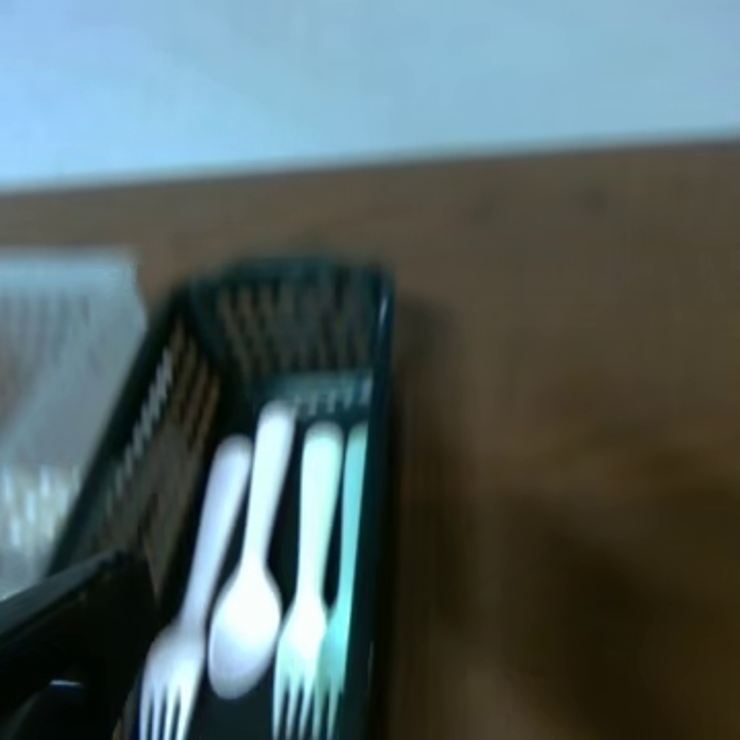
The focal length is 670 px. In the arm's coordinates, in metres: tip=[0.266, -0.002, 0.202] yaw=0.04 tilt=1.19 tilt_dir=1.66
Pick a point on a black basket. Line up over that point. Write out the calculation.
Black basket: at (276, 319)
Going straight down, the gripper lands: below the picture
Gap right in the picture ~ -0.127 m
Gap up in the picture ~ 0.245 m
Picture right, in the arm's axes = (cos(yaw), sin(yaw)) = (cos(0.04), sin(0.04)) = (0.999, 0.040)
Picture up, in the arm's axes = (-sin(yaw), cos(yaw)) = (-0.040, 0.999)
Move = gap right * picture right + gap up * picture up = -0.127 * (0.999, 0.040) + 0.245 * (-0.040, 0.999) = (-0.137, 0.240) m
New position = tip + move = (0.266, -0.002) + (-0.137, 0.240) = (0.129, 0.238) m
Distance to move = sqrt((-0.137)**2 + 0.240**2) = 0.276 m
Lined up already (within 0.02 m)? 0.276 >= 0.02, so no
